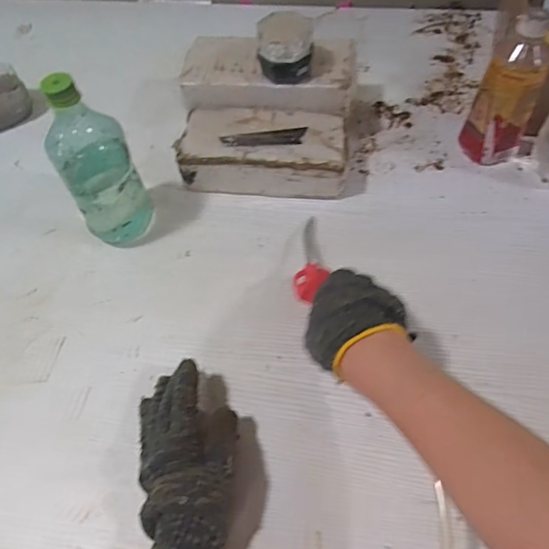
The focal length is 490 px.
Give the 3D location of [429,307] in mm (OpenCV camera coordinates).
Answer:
(169, 36, 537)

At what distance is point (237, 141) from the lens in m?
0.610

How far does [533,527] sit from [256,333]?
1.064 ft

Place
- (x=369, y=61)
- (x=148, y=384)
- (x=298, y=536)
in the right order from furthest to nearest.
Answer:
(x=369, y=61), (x=148, y=384), (x=298, y=536)

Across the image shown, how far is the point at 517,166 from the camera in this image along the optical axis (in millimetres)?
647

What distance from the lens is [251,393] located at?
0.496 metres

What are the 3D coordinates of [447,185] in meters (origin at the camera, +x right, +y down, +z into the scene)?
(0.221, -0.114, 0.632)

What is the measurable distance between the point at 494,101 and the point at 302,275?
1.029 ft

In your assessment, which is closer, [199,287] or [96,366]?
[96,366]

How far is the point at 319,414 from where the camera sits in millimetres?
480

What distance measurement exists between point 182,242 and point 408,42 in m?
0.517

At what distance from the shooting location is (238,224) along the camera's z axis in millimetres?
613

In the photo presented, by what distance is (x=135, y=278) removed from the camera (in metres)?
0.579

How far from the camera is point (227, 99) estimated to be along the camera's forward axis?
2.094 feet

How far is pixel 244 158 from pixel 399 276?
23.1 cm

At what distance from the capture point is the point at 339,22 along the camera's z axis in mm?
835

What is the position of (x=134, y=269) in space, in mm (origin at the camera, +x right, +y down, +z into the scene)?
(-165, -6, 585)

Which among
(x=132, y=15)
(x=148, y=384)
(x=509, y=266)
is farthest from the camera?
(x=132, y=15)

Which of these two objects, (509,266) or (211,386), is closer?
(211,386)

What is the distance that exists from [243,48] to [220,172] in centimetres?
18.0

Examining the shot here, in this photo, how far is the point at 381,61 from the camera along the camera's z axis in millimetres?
776

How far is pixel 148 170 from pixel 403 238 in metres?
0.353
